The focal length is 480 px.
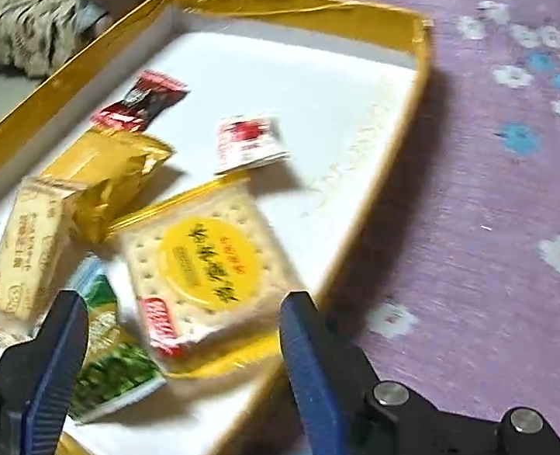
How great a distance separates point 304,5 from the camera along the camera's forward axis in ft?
1.041

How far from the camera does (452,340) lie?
18.9cm

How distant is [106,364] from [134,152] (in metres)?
0.126

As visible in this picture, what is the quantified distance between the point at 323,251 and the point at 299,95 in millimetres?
123

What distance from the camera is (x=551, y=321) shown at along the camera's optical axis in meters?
0.185

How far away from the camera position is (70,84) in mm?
297

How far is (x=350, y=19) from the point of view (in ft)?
1.012

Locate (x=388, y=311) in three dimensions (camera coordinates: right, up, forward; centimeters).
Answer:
(4.8, -3.7, 20.3)

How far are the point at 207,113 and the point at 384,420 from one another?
25.4 centimetres

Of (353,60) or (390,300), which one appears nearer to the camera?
(390,300)

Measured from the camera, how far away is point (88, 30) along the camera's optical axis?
4.512ft

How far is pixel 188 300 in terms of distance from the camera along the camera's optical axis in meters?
0.193

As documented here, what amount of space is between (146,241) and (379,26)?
0.691ft

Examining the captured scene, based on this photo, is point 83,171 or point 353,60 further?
point 353,60

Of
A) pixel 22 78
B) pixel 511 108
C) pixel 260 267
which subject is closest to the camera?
pixel 260 267

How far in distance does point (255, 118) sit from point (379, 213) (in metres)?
0.099

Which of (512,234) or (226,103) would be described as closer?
(512,234)

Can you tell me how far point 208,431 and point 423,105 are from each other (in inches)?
8.79

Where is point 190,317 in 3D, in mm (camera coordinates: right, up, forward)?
(-35, -36, 188)

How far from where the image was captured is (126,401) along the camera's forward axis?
168 millimetres

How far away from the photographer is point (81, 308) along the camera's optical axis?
0.105 meters

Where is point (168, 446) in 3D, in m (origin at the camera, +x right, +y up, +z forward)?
(-0.040, -0.087, 0.171)

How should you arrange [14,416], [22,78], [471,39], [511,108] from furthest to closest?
[22,78] → [471,39] → [511,108] → [14,416]
